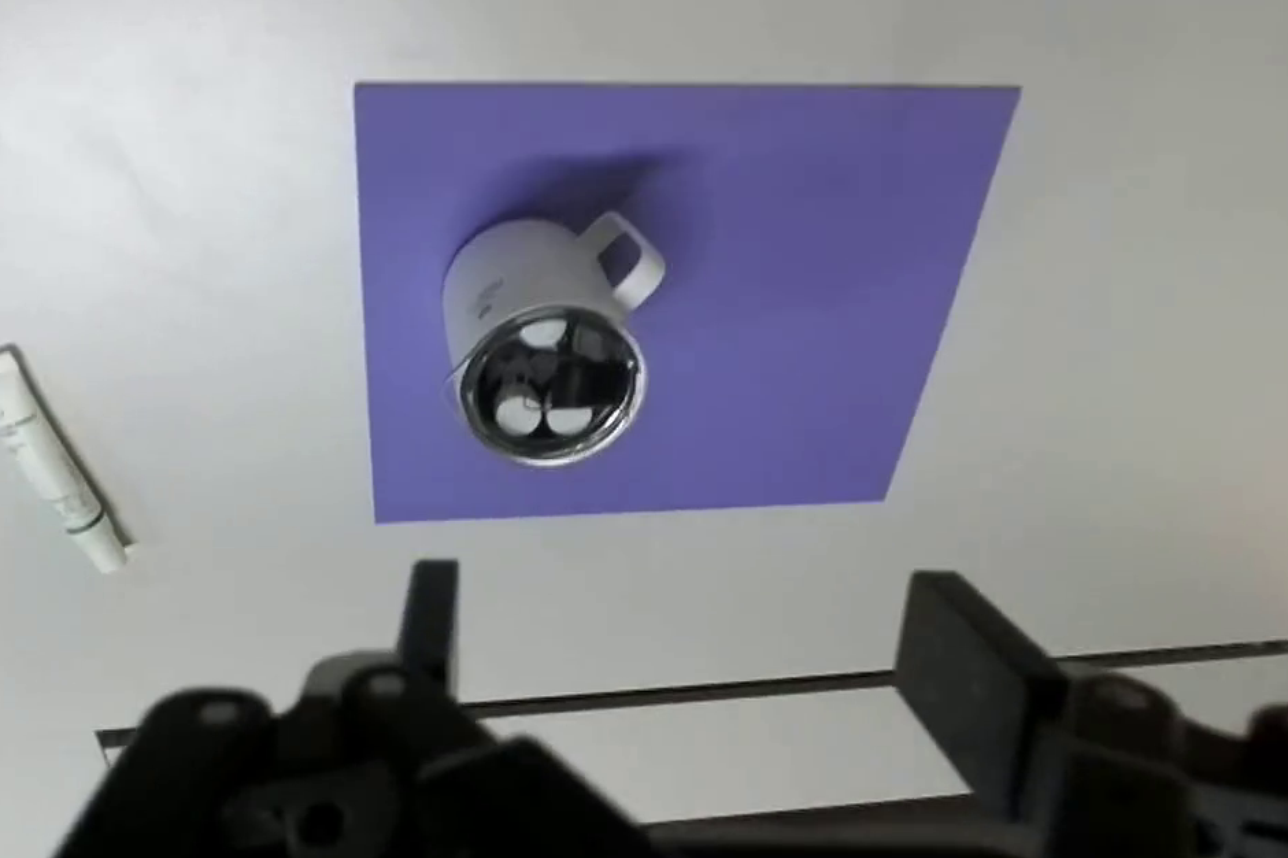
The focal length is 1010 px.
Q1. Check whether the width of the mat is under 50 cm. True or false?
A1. True

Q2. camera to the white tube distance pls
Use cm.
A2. Somewhere near 53 cm.

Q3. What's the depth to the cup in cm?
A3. Estimated at 45 cm.

